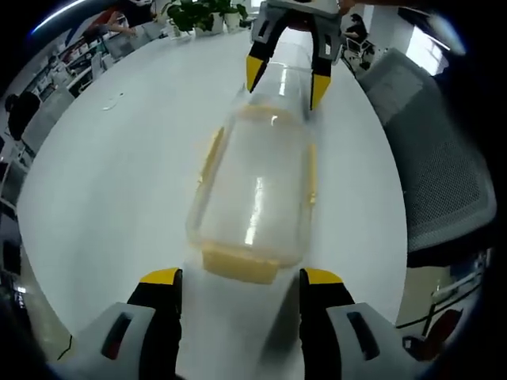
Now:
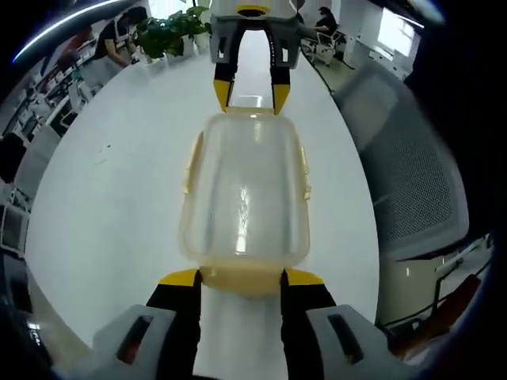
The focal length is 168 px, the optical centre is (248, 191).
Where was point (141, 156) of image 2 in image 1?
[152, 100]
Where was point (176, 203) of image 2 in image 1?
[175, 138]
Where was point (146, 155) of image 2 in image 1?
[157, 99]
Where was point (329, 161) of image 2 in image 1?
[351, 126]
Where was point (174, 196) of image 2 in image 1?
[176, 131]
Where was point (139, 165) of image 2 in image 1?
[148, 107]
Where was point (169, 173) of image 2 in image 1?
[177, 112]
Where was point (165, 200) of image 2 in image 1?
[164, 135]
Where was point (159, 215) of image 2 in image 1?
[153, 149]
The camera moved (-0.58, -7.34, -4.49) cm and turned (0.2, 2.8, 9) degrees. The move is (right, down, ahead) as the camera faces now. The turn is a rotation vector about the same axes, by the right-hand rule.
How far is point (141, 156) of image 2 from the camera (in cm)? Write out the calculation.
Same point in image 1: (152, 100)
Lens distortion: too large to triangulate
Estimated depth ≈ 29.2 cm
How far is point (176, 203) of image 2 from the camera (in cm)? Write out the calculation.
Same point in image 1: (175, 138)
Lens distortion: too large to triangulate
Estimated depth ≈ 24.3 cm
